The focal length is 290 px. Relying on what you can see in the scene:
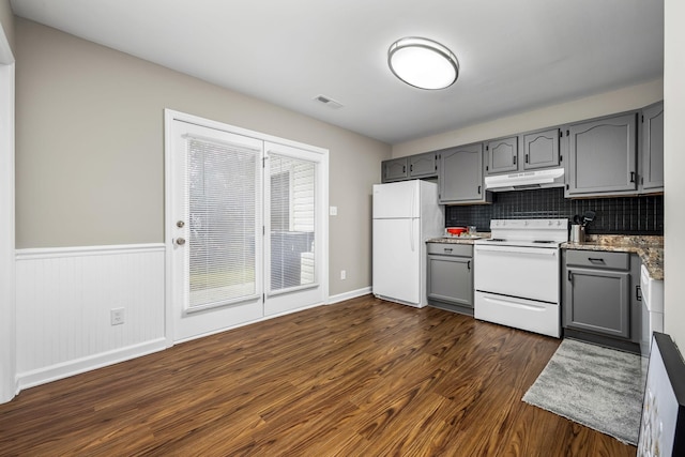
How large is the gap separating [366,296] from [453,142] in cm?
253

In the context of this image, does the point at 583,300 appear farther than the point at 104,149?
Yes

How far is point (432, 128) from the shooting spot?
4086 millimetres

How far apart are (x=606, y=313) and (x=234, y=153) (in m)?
3.75

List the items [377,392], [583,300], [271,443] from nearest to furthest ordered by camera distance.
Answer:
[271,443], [377,392], [583,300]

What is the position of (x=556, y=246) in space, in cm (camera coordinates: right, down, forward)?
(203, 17, 278)

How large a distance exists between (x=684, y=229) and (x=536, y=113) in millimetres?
3353

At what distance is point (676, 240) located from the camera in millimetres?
817

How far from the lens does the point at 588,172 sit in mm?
2855

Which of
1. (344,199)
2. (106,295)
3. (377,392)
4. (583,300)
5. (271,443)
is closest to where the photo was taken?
(271,443)

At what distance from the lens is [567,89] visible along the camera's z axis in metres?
2.89

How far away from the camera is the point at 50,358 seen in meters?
2.00

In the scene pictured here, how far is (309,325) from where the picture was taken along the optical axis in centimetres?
307

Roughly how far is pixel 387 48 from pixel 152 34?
174 centimetres

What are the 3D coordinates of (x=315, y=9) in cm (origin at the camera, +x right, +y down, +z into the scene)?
(-17, -140, 187)

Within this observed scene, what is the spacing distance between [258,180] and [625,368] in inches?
139

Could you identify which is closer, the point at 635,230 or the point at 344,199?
the point at 635,230

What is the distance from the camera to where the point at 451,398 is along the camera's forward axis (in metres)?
1.80

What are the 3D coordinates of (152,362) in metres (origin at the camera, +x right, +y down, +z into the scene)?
(-1.48, 1.05, 2.28)

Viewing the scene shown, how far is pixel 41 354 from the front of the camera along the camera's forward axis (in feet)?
6.46

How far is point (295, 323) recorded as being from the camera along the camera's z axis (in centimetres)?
313

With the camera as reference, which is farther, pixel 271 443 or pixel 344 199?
pixel 344 199

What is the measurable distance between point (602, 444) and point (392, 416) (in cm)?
101
